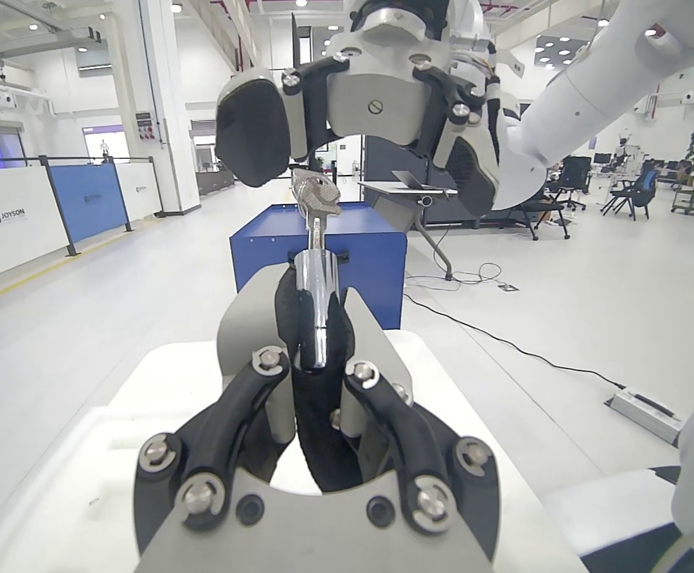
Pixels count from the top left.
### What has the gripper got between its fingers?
a shiny silver metal object

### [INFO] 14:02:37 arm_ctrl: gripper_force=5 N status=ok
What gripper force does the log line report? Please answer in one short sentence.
The log reports a gripper force of 5 N.

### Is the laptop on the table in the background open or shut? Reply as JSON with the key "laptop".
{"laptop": "open"}

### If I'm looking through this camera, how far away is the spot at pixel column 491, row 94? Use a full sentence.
The camera is separated from the spot at pixel column 491, row 94 by 21 centimetres.

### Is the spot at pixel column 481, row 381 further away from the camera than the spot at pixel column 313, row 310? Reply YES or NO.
YES

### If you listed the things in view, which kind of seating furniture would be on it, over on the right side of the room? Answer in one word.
Chairs

